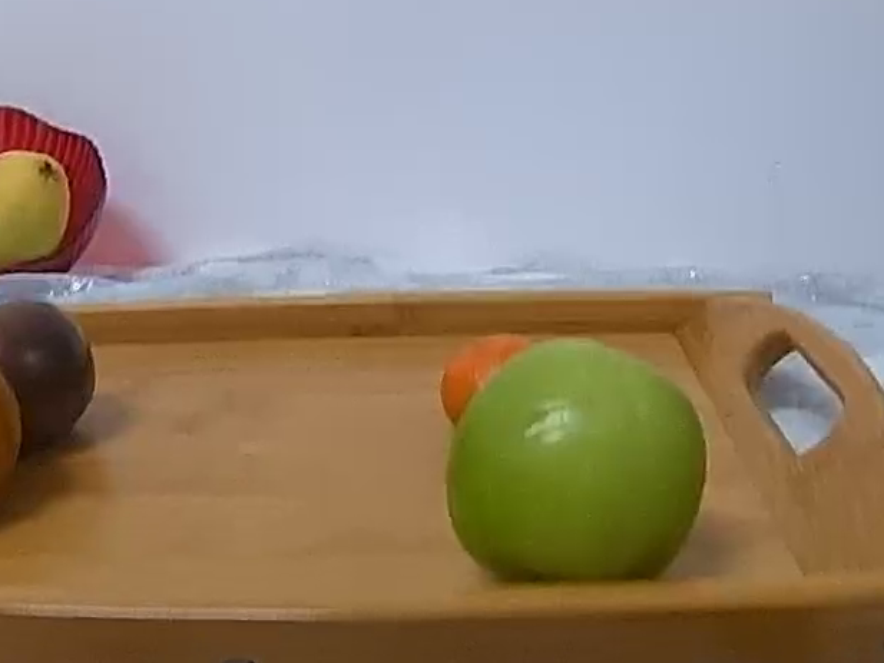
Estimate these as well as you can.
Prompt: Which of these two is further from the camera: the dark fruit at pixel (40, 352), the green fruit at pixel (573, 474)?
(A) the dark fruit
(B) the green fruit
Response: A

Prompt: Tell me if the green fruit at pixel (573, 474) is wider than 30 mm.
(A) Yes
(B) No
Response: A

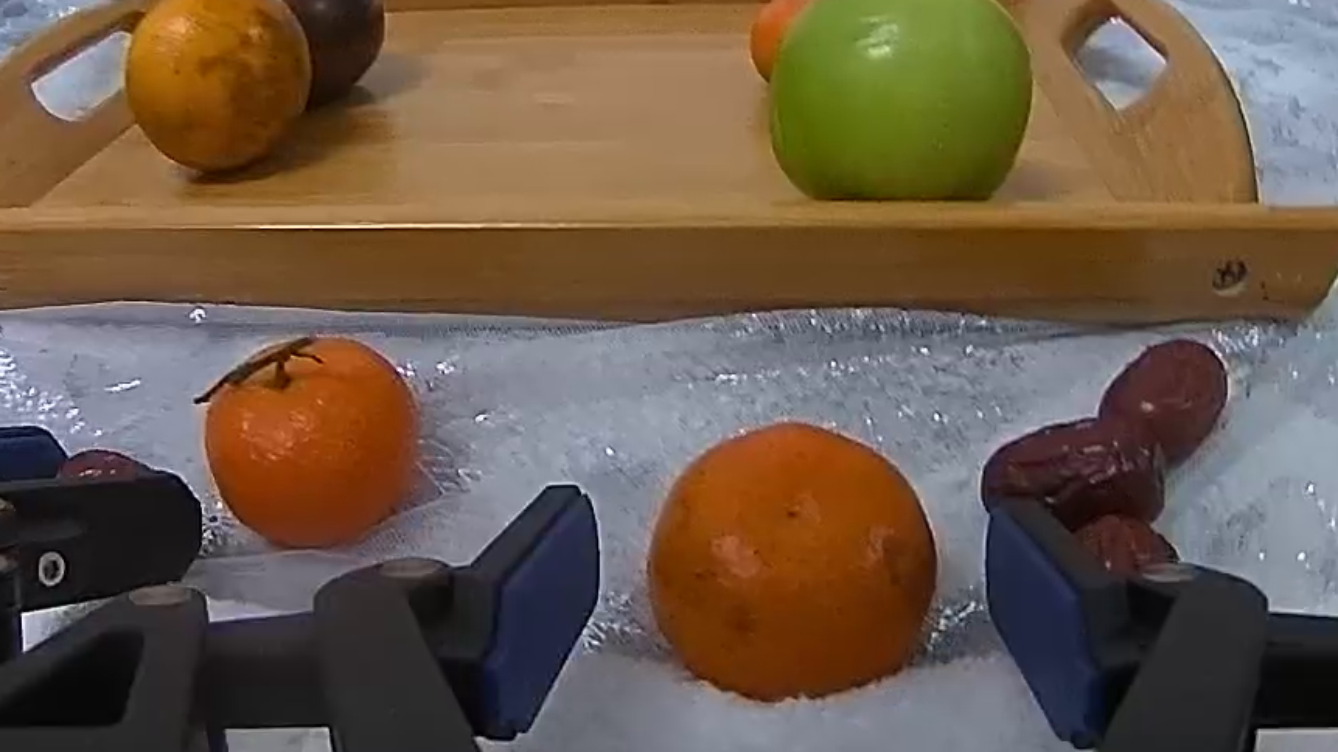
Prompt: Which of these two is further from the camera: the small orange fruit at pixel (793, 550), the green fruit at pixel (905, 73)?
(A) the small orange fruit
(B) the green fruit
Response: B

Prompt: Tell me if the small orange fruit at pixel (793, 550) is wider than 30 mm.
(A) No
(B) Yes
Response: B

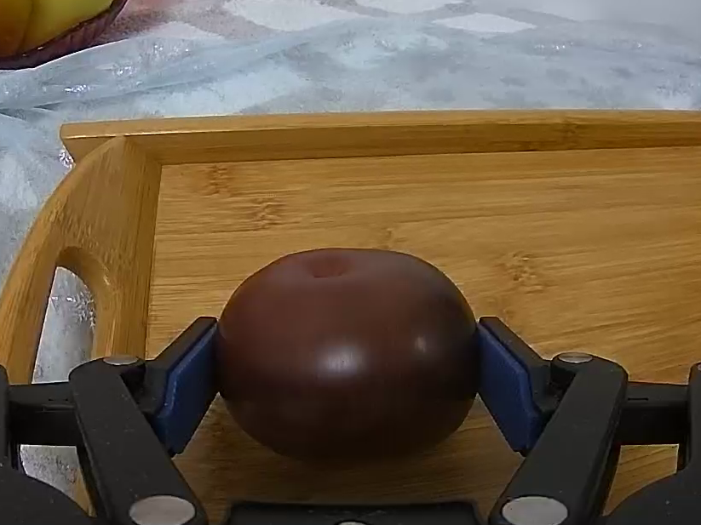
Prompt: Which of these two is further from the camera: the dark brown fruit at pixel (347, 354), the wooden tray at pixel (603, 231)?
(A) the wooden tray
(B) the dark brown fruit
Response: A

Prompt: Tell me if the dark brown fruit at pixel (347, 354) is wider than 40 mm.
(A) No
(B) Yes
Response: B

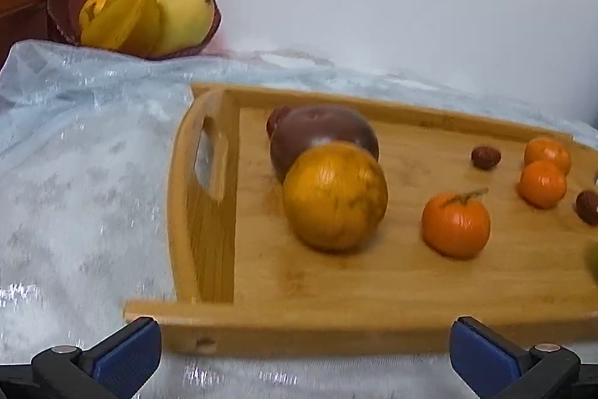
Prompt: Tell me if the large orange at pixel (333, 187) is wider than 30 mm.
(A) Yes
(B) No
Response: A

